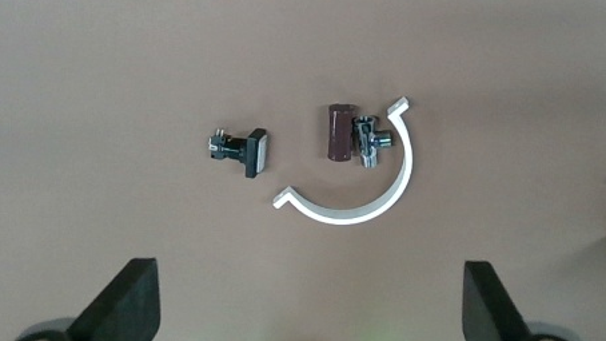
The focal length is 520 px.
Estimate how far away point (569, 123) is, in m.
0.61
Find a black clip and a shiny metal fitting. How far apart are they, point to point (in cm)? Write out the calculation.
Black clip: at (242, 150), depth ≈ 59.1 cm
Shiny metal fitting: at (369, 141), depth ≈ 59.1 cm
Offset across the image ≈ 14.5 cm
Depth offset = 59.1 - 59.1 = 0.0 cm
Total distance = √(offset across the image² + depth offset²) = √(14.5² + 0.0²) = 14.5 cm
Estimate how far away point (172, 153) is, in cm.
61.6
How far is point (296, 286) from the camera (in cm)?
66.5
